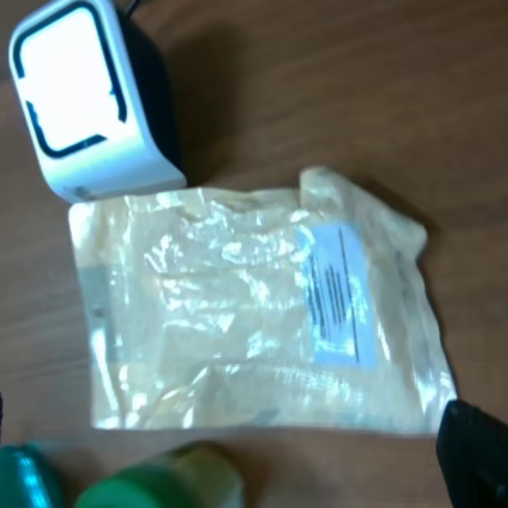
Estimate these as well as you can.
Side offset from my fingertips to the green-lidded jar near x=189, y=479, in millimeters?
For the green-lidded jar near x=189, y=479: 15 millimeters to the left.
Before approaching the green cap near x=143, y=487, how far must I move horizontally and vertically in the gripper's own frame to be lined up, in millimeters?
Aligning the claw with the green cap near x=143, y=487 in the gripper's own frame takes 36 millimeters to the left and 118 millimeters down.
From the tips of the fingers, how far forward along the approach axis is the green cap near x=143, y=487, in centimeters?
7.6 centimeters ahead.
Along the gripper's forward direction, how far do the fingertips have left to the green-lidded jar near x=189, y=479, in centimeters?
About 9.4 centimeters along the axis.
